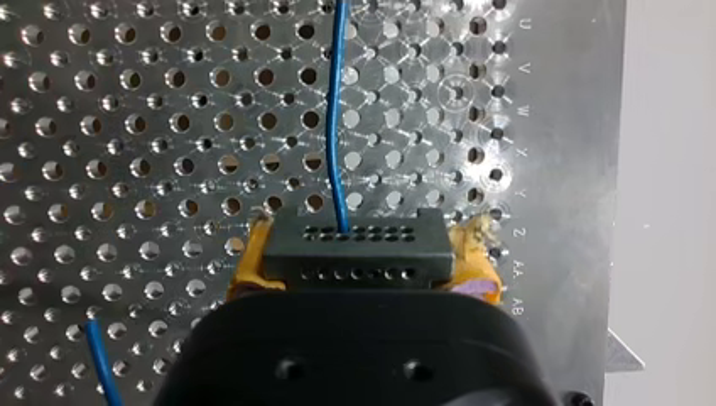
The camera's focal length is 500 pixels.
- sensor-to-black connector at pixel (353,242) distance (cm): 11.4
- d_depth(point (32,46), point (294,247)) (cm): 11.4
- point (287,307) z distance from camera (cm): 8.4
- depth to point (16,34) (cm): 22.5
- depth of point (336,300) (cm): 8.5
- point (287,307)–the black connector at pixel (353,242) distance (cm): 3.3
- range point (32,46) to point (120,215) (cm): 8.4
